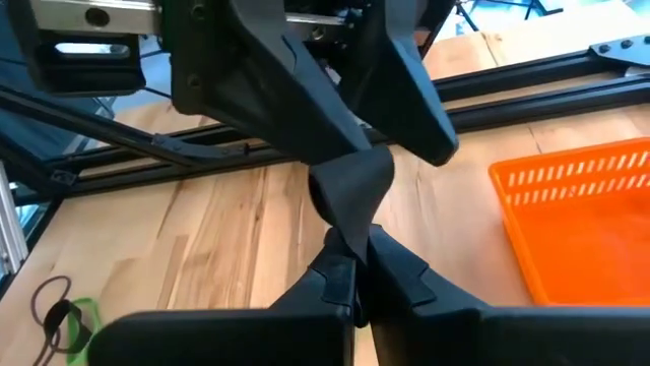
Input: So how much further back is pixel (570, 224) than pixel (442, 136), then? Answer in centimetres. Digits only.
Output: 15.1
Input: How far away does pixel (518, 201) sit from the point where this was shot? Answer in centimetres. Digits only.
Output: 27.5
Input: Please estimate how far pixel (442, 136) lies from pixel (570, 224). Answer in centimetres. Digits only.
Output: 22.1
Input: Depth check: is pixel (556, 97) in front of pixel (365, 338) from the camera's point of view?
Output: No.
